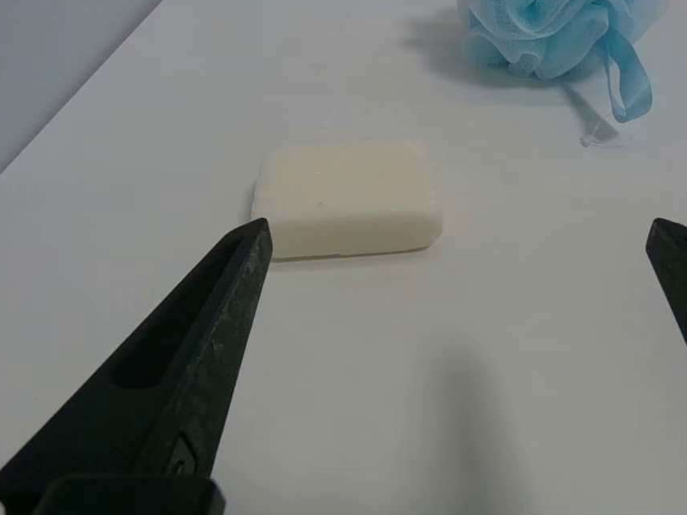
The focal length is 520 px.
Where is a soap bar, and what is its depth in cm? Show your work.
Location: (347, 197)
Opposite edges: (250, 207), (435, 192)
Apparent span = sqrt((435 - 250)^2 + (207 - 192)^2) = 186 px
Real span: about 8.3 cm
Distance = focal length * real span / apparent span = 520 * 8.3 / 186 = 23.2 cm
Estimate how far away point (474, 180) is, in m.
0.282
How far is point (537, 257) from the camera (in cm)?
23.9
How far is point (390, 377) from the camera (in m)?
0.196
